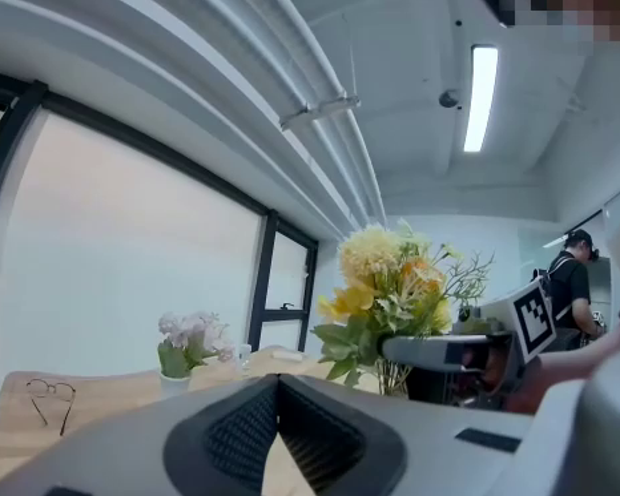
| range to the point at <209, 230> | 1.194 meters. |
| farther object (the vase at <170, 376> | the point at <127, 359>) | The point at <127, 359>. |
| spatial distance the point at <254, 246> to the point at <149, 153> | 0.999 meters. |
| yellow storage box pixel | Not visible. |
